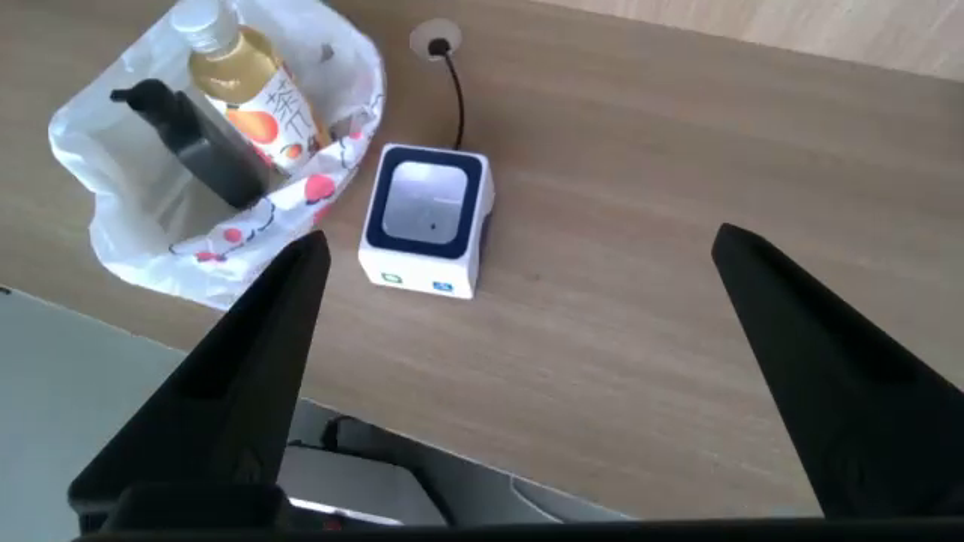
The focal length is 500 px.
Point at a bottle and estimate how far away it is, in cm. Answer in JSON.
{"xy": [238, 73], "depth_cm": 37.4}
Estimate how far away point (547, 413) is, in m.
0.411
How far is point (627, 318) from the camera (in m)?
0.436
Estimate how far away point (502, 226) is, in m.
0.472
